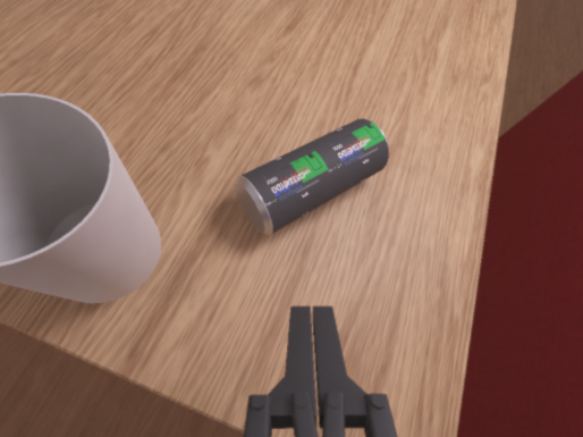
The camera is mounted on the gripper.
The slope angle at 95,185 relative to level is 88 deg.
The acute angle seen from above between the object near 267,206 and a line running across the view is 34 deg.
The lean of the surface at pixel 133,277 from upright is 2 deg.
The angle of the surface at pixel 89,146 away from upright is 1 deg.
